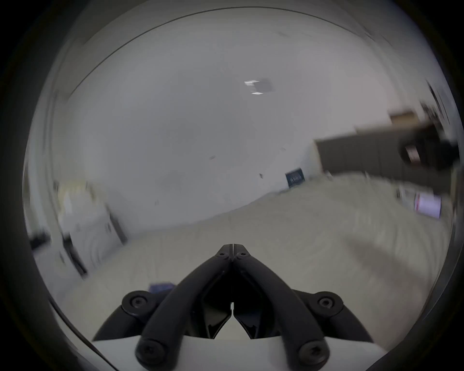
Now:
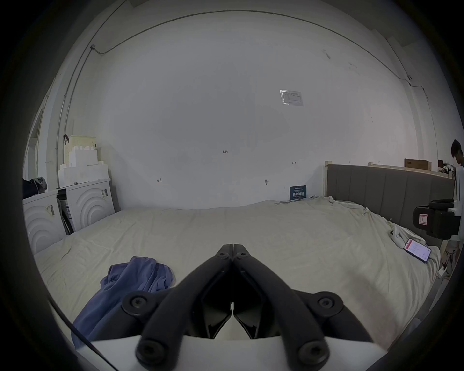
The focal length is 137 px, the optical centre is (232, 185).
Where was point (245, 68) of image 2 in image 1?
[211, 68]
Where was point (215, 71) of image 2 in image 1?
[183, 78]
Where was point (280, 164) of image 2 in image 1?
[270, 153]
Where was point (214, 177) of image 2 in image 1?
[209, 184]
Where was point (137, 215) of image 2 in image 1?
[144, 241]
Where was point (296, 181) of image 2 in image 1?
[290, 167]
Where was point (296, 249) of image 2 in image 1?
[307, 237]
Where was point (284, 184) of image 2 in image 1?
[279, 173]
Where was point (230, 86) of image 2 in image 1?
[201, 90]
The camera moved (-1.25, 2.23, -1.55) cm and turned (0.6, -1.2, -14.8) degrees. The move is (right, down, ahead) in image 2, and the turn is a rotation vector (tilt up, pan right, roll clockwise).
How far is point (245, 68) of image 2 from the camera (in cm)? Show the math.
In image 1: (211, 68)
Lens distortion: too large to triangulate
Depth ≈ 100.1 cm
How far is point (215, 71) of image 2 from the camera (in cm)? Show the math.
In image 1: (183, 78)
Lens distortion: too large to triangulate
Depth ≈ 100.7 cm
